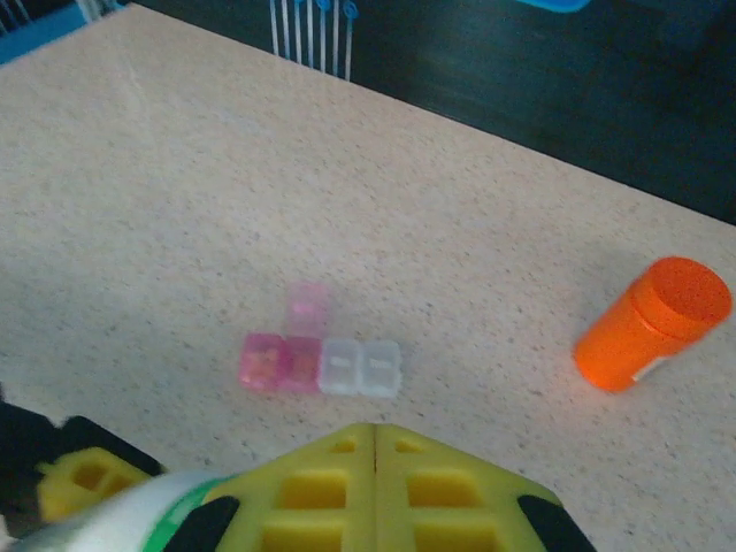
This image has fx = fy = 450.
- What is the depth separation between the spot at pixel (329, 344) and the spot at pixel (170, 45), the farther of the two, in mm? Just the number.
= 267
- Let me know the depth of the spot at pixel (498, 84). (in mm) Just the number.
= 482
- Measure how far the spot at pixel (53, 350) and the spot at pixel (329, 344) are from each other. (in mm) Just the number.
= 213
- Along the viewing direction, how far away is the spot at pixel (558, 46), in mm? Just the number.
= 429
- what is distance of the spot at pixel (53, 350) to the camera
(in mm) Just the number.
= 341
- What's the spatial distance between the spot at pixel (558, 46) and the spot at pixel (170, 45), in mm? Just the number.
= 490
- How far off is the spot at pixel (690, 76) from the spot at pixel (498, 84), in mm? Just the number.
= 172
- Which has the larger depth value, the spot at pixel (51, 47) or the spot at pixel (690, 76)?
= spot at pixel (51, 47)
